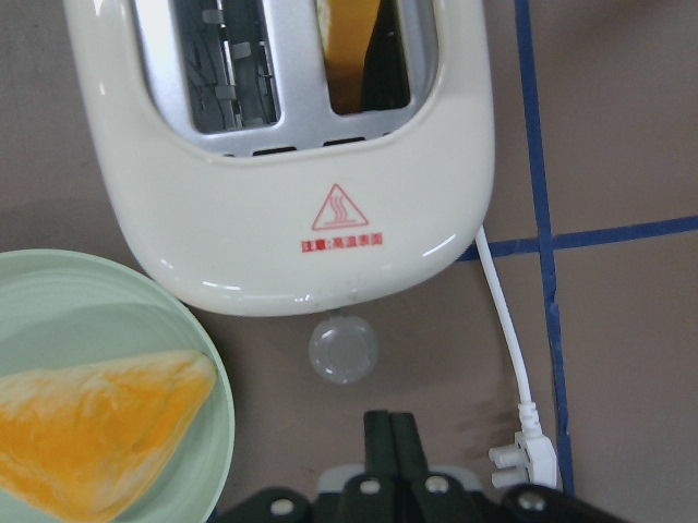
Calculate the distance from the surface at [208, 260] to the surface at [160, 341]. [cm] Round it. Tell me briefly.
roughly 17 cm
What's the distance to the surface at [410, 160] from the camera position, in cm? Round it. Tell me briefly.
It's 16 cm away.
If I'm looking through this camera, how far away is the surface at [135, 38], in cm? Round it. Tell me briefly.
The camera is 14 cm from the surface at [135, 38].
How far apart are the surface at [135, 38] and the surface at [410, 160] in real space, point to point, in cm? Round it. Tell me briefly.
Roughly 9 cm.
